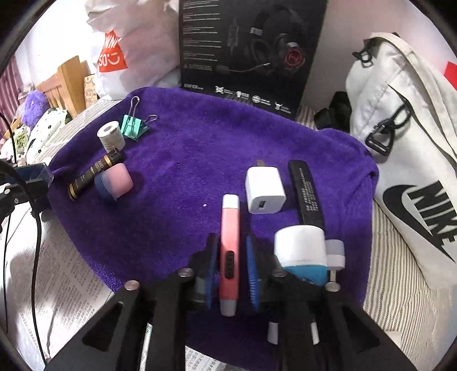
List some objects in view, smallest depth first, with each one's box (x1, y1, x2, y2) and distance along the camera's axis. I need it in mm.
- white power adapter: [245, 160, 286, 214], 123 mm
- white tape roll: [97, 121, 125, 152], 154 mm
- black gold tube: [68, 149, 123, 200], 161 mm
- purple towel: [49, 88, 378, 371], 183 mm
- teal binder clip: [121, 96, 158, 141], 184 mm

